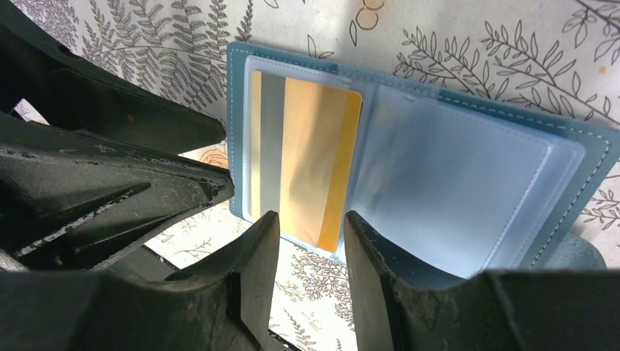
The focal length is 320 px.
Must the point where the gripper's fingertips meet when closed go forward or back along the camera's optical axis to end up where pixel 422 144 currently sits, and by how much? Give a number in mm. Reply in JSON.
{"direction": "back", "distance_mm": 28}

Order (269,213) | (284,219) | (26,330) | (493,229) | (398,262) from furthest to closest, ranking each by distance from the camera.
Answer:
1. (284,219)
2. (269,213)
3. (493,229)
4. (398,262)
5. (26,330)

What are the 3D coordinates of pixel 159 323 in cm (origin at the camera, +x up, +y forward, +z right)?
(-2.0, 4.2, -2.1)

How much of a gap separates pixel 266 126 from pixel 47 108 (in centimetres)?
10.4

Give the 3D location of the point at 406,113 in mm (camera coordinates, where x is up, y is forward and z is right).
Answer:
(25, 122, 36)

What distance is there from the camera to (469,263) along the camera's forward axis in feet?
0.404

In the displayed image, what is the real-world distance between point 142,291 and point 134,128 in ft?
0.499

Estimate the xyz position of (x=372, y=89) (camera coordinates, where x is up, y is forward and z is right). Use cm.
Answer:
(3.6, 12.8, 2.4)

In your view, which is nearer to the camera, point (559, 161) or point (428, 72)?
point (559, 161)

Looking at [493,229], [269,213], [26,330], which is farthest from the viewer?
[269,213]

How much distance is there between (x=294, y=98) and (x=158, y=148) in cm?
8.8

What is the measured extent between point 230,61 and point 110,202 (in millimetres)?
85

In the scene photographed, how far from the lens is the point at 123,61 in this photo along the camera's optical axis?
0.202m

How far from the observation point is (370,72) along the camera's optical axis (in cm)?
12.9

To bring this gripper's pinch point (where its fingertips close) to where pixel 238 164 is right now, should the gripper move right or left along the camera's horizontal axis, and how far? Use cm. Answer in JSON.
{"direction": "left", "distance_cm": 4.0}

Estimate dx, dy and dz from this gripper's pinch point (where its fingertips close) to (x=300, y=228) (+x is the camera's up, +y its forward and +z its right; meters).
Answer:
(-0.008, 0.018, -0.006)

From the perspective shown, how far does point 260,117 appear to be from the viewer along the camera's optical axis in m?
0.152

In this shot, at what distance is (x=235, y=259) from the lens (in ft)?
0.288

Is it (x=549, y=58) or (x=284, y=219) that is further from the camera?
(x=284, y=219)

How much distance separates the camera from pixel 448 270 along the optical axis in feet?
0.423

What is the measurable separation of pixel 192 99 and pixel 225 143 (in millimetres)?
33

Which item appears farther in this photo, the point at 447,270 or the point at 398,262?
the point at 447,270

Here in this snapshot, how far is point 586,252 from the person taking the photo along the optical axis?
0.384 ft

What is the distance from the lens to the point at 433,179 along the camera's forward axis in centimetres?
12.2

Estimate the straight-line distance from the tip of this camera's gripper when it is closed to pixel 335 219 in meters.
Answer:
0.012

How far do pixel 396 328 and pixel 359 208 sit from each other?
90 millimetres

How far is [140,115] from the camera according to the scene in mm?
162
